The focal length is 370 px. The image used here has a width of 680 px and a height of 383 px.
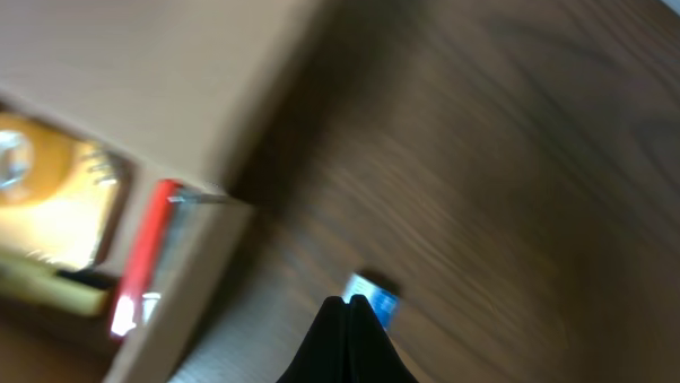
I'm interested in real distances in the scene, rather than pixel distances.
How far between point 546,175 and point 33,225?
347 mm

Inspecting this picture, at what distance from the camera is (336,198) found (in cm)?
25.6

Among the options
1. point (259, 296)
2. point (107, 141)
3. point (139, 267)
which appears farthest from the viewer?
point (259, 296)

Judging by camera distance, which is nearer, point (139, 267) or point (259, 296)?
point (139, 267)

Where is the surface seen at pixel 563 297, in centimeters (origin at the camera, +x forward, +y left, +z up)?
(25.8, -15.9, -7.6)

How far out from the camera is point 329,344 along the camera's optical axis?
7.0cm

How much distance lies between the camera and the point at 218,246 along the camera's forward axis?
0.208 metres

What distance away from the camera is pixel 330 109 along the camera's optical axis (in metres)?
0.260

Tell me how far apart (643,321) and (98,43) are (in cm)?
37.4

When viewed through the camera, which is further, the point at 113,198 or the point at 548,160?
the point at 548,160

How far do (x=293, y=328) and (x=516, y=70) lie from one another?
9.64 inches

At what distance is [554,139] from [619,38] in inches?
3.79

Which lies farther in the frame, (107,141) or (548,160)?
(548,160)

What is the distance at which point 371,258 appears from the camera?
254 mm

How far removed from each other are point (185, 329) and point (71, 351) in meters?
0.083

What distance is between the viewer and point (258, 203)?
253 millimetres

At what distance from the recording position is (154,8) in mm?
162

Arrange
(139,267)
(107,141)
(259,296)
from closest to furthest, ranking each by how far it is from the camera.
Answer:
(107,141) → (139,267) → (259,296)

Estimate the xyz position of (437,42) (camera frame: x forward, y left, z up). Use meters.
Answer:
(0.267, -0.072, 0.109)

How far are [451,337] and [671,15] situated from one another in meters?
0.297

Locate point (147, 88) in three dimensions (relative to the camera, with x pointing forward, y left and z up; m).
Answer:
(0.158, 0.083, 0.045)

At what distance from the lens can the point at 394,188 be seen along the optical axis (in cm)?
25.8

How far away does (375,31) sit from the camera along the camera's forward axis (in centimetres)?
26.5
